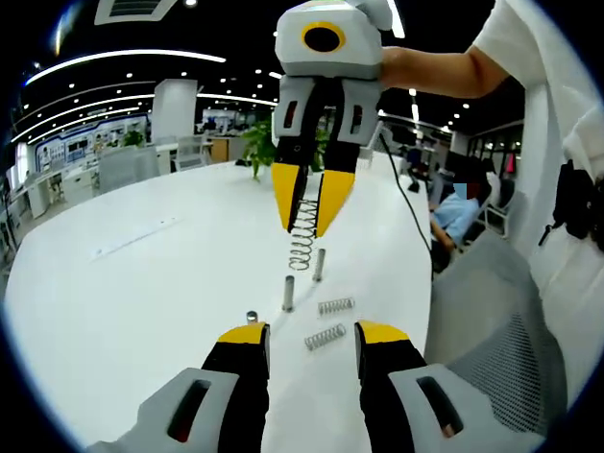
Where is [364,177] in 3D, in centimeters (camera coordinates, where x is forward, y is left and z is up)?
(118.3, -38.1, 30.5)

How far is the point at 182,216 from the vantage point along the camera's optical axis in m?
0.49

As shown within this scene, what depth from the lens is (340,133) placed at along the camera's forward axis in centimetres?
13.3

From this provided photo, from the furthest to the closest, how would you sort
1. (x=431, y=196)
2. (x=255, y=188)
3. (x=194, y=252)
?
1. (x=431, y=196)
2. (x=255, y=188)
3. (x=194, y=252)

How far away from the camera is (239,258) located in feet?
1.19

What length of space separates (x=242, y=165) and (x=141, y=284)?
1.00m

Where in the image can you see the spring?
[303, 240]

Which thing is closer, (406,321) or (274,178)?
(274,178)

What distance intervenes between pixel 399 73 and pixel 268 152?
0.59 meters

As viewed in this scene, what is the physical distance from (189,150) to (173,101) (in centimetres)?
311.2

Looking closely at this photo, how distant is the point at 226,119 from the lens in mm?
5474

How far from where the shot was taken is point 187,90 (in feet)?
13.36

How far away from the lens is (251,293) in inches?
11.43

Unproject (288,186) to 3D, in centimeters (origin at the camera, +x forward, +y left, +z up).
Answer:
(14.2, 1.0, 2.8)

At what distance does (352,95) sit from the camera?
0.423ft

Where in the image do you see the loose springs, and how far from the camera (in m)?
(326, 337), 0.232 m

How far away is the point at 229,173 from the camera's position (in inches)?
37.39

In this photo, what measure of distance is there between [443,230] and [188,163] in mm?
3154

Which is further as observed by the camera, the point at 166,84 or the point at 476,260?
the point at 166,84
